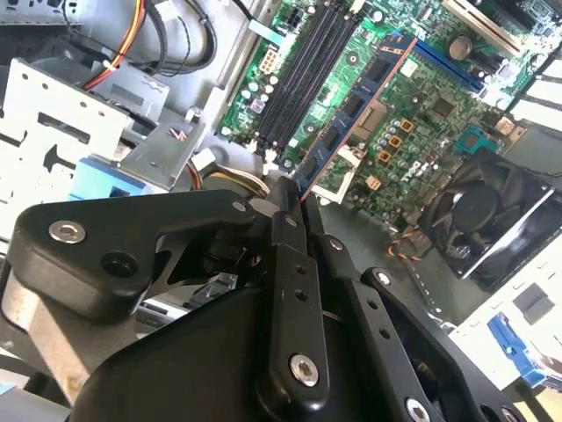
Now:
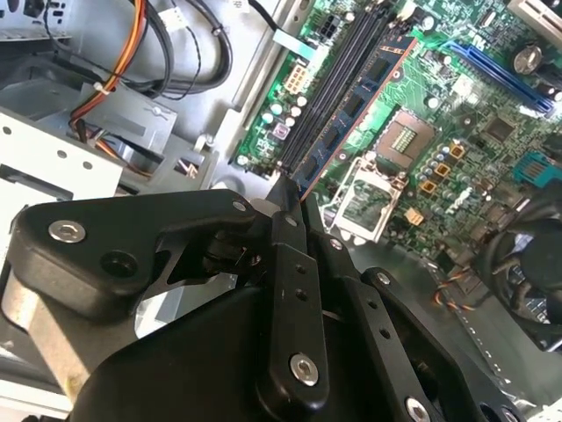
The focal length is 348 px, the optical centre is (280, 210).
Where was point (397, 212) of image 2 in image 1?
[359, 179]
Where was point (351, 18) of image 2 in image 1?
[313, 10]
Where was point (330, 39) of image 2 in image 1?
[296, 28]
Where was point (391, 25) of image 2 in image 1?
[346, 17]
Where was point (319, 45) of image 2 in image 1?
[287, 33]
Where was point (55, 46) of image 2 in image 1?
[71, 30]
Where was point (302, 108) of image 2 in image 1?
[274, 86]
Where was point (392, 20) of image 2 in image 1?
[346, 13]
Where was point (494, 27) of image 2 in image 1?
[432, 20]
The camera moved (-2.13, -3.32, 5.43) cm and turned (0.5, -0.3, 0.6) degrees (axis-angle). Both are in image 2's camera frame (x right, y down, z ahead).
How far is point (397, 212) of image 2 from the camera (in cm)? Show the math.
Match in image 1: (359, 179)
Lens distortion: small
Corrected for the turn = (359, 179) rotated by (-0.5, 0.3, -0.6) degrees = (361, 181)
Shift in x = 361 − 397 = -36 px
Pixels from centre = 361 − 280 = 81 px
Depth = (focal length × move right − pixels from centre × move ahead) ÷ shift = (348 × (-2.13) − 81 × 5.43) ÷ (-36) = (-741.24 − 439.83) ÷ (-36) = -1181.07 ÷ (-36) = 32.8 cm
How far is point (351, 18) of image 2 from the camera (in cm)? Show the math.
Match in image 1: (313, 10)
Lens distortion: small
Corrected for the turn = (313, 10) rotated by (-0.5, 0.3, -0.6) degrees = (313, 14)
Shift in x = 313 − 351 = -38 px
Pixels from centre = 313 − 280 = 33 px
Depth = (focal length × move right − pixels from centre × move ahead) ÷ shift = (348 × (-2.13) − 33 × 5.43) ÷ (-38) = (-741.24 − 179.19) ÷ (-38) = -920.43 ÷ (-38) = 24.2 cm
